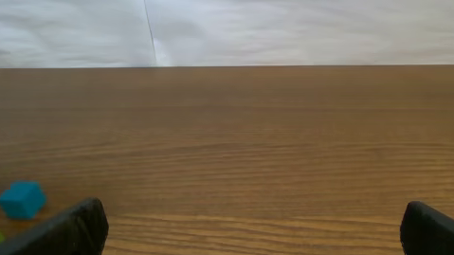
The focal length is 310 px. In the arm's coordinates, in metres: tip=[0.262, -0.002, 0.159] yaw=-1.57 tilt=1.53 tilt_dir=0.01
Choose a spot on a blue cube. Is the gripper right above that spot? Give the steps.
Blue cube: pixel (22, 200)
Where the gripper would land: below the image
Offset right in the image: about -0.238 m
Offset up in the image: about 0.151 m
Image right, in the arm's axes = (cos(yaw), sin(yaw)) = (cos(-1.57), sin(-1.57)) = (0.001, -1.000)
Image up, in the arm's axes = (-sin(yaw), cos(yaw)) = (1.000, 0.001)
Move = offset right * image right + offset up * image up = -0.238 * (0.001, -1.000) + 0.151 * (1.000, 0.001) = (0.151, 0.238) m
New position = tip + move = (0.262, -0.002) + (0.151, 0.238) = (0.413, 0.236) m
Distance to move = sqrt(0.151^2 + 0.238^2) = 0.282 m
Lined up (within 0.02 m)? 0.282 >= 0.02, so no
